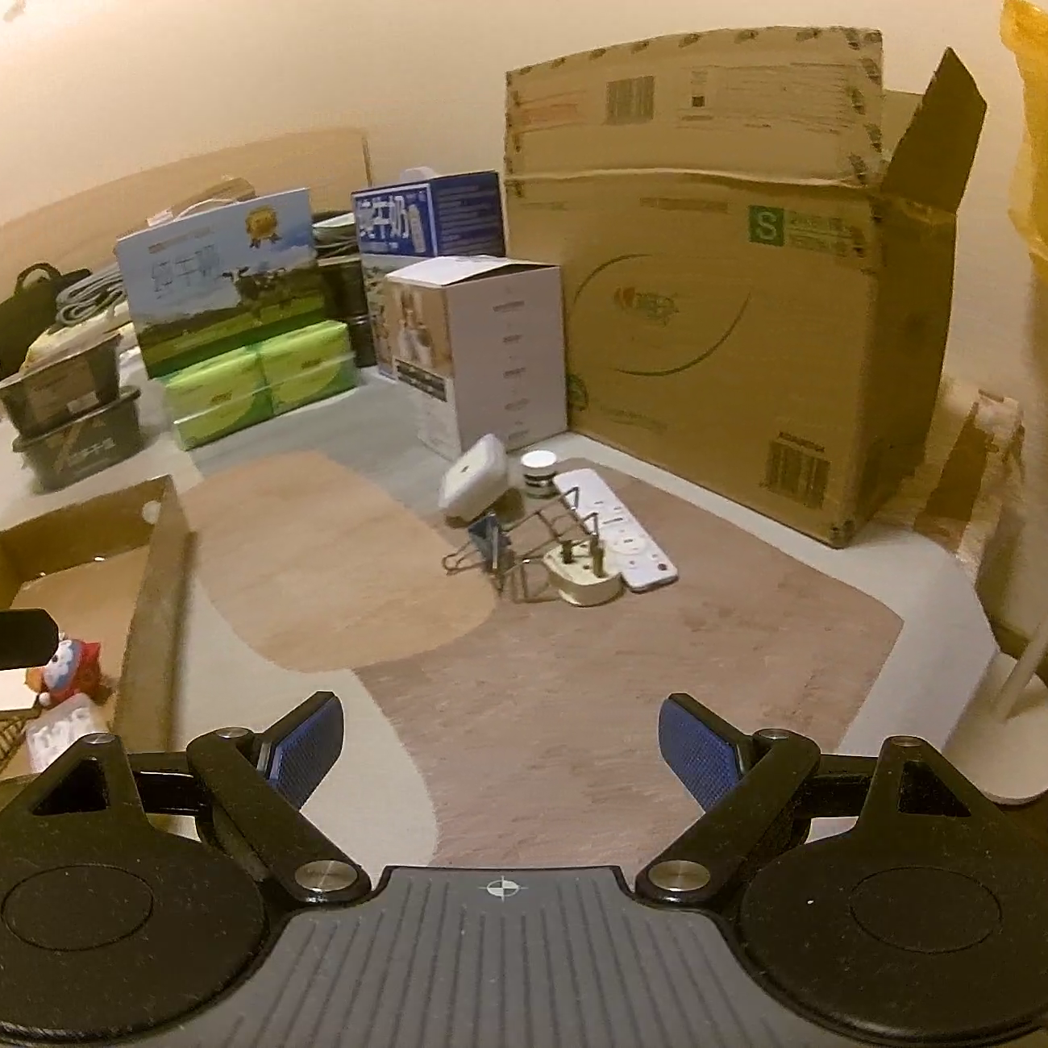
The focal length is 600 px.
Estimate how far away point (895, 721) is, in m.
0.306
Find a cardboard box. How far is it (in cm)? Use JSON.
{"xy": [478, 347], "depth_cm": 52.6}
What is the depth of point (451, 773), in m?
0.306
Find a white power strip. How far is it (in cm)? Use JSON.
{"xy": [634, 555], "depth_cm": 43.1}
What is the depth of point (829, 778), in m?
0.080
